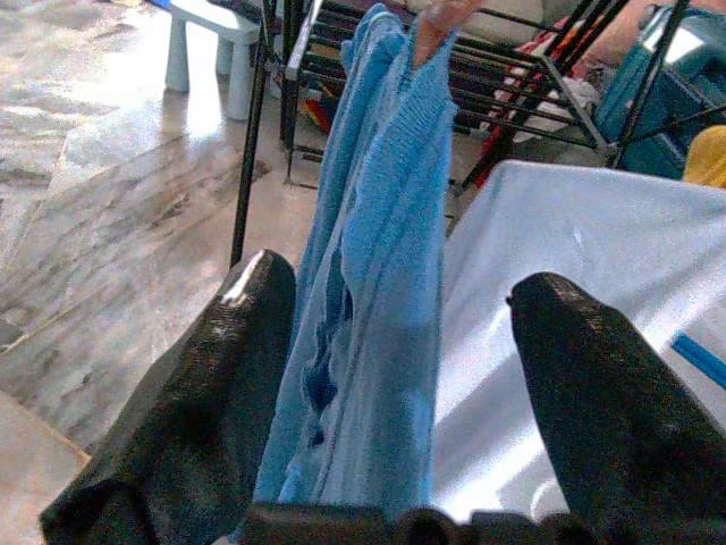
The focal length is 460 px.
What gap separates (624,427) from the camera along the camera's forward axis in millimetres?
63

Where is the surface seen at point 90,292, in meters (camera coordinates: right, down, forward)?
(-0.529, 0.050, 0.892)

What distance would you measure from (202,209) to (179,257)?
169 mm

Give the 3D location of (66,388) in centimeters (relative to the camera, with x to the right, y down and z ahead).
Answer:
(-48.9, 20.2, 75.8)

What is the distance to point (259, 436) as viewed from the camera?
7.2 cm

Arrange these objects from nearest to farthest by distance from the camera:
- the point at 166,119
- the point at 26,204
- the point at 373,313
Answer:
the point at 373,313
the point at 26,204
the point at 166,119

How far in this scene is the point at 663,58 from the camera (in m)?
0.677

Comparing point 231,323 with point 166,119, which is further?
point 166,119

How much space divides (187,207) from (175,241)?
12.2 cm

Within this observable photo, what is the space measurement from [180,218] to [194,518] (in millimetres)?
1108

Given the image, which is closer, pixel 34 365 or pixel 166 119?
pixel 34 365

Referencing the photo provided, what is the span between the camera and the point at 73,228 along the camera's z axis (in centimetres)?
99.2

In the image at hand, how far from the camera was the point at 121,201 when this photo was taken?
1.081 metres

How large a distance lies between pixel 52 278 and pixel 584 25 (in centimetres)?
112.8

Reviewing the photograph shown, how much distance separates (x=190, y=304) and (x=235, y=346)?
36.00 inches

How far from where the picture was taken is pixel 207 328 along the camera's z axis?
0.225ft

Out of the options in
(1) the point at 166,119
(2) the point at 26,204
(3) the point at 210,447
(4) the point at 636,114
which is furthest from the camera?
(1) the point at 166,119

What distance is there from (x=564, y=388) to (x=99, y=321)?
93.8 cm

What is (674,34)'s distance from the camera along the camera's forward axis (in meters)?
0.663

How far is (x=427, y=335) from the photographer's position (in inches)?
4.27

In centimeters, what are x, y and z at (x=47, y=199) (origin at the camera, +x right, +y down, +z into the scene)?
(-71.0, -15.1, 103.3)

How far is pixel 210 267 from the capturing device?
99.7 cm
